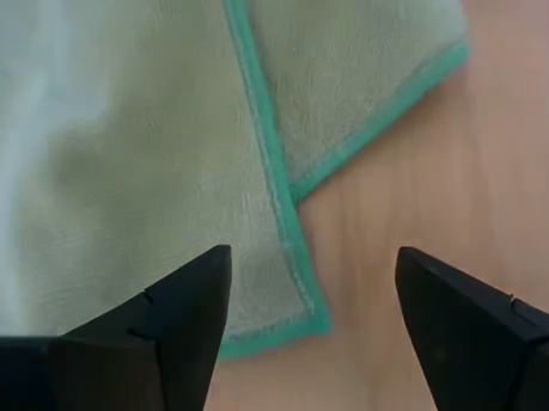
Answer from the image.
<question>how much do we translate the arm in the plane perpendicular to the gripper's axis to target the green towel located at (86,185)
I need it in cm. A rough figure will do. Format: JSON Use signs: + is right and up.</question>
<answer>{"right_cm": -8, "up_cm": 1}</answer>
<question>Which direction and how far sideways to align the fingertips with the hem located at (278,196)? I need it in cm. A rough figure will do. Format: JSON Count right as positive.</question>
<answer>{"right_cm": -1}</answer>
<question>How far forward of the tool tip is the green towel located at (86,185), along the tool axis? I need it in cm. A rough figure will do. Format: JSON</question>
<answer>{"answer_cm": 4}</answer>
